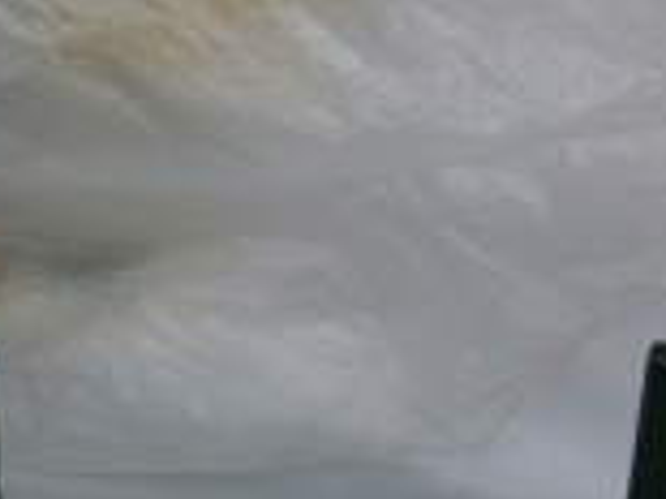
Estimate the camera's range to point <36, 27>. (in mm) Number only. 164
closer to camera: point <380, 458> or point <612, 165>? point <612, 165>
How far is point <573, 423> from where the picture was taken, in mm? Number only. 227
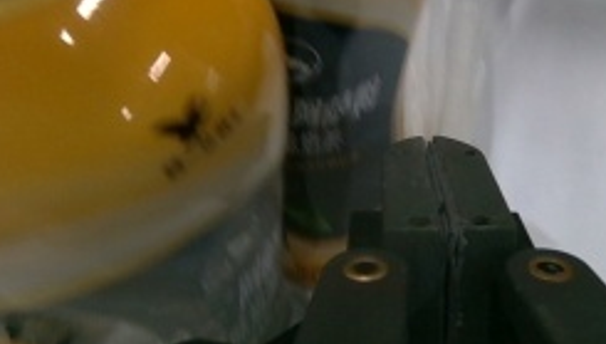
Estimate the camera's range to point <582, 110>. (in mm) Number only. 225
closer to camera: point <392, 305> or point <592, 184>? point <392, 305>
How far is point <530, 214> from where the picture was taken, in mm? Number only. 195
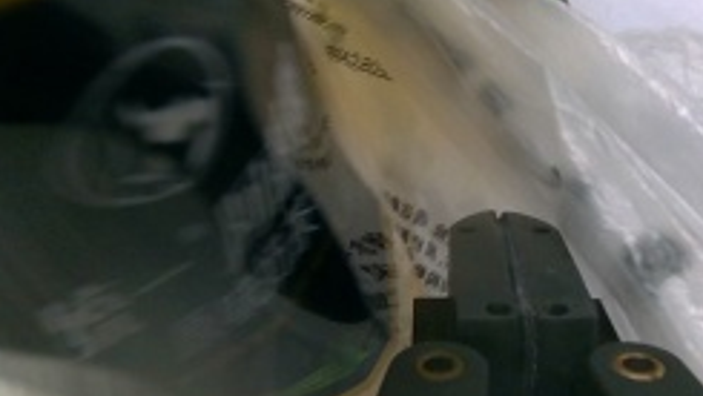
Estimate the camera's range to point <81, 302>. (in mm) Number only. 142
closer to camera: point <162, 305> or point <483, 305>? point <483, 305>
How far is point <483, 256> from where the picture was taken, in mm? Number only. 94
